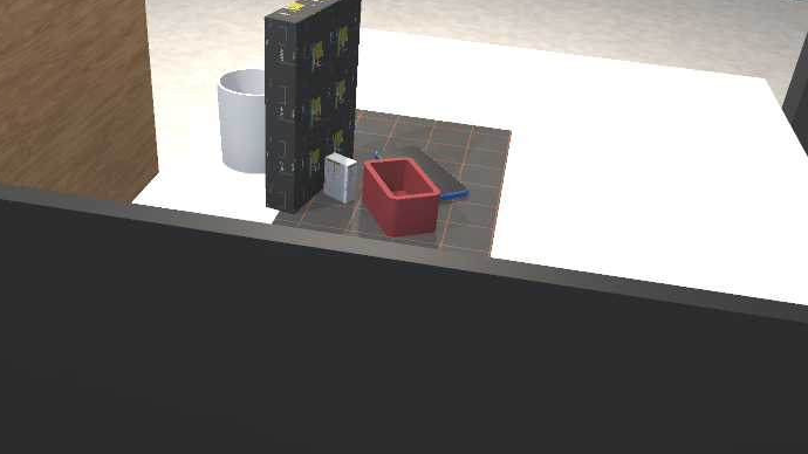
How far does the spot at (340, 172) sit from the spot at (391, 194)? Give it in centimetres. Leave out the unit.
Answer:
10
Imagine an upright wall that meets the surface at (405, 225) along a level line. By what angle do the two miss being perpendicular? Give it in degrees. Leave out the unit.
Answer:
90
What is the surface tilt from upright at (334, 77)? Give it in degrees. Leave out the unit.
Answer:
0
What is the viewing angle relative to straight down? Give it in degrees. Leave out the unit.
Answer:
61
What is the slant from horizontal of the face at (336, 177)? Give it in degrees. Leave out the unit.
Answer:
90
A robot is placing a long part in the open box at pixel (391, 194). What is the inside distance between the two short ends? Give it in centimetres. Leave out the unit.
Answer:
9
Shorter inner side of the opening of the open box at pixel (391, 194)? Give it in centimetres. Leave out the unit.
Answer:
5
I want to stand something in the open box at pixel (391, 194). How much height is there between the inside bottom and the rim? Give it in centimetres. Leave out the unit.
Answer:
4
